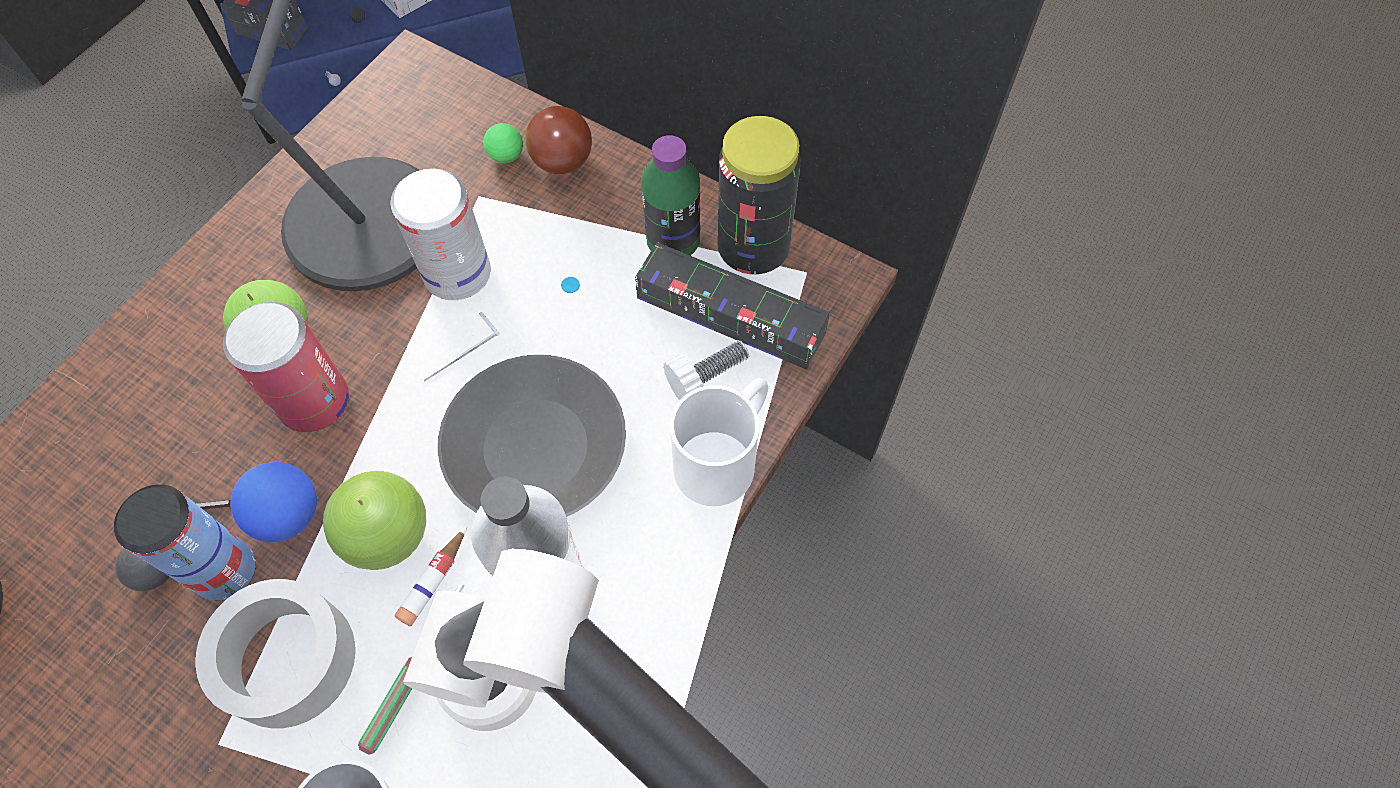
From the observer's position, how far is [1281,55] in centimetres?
222.6

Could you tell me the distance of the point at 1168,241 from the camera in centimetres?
200.4

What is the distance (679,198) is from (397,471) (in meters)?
0.349

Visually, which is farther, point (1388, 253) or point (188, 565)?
point (1388, 253)

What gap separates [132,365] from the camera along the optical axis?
3.113 ft

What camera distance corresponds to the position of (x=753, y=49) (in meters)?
1.133

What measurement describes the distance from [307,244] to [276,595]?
0.361 m

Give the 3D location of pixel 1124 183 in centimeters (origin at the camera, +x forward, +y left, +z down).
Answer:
(206.9, -86.3, -42.8)

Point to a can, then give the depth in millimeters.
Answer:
(184,542), 747 millimeters

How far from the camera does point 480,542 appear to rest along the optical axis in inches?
27.73

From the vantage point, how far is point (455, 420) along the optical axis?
0.899m

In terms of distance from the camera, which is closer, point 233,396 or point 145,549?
point 145,549

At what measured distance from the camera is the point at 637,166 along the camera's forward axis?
1053 millimetres

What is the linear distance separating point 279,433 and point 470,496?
0.197 m

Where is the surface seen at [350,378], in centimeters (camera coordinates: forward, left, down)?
(94.2, 32.3, -1.4)

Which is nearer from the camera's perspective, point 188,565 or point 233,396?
point 188,565

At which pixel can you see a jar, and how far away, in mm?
(757, 194), 874 mm

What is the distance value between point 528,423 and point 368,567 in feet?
0.610

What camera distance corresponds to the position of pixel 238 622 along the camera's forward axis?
2.631ft
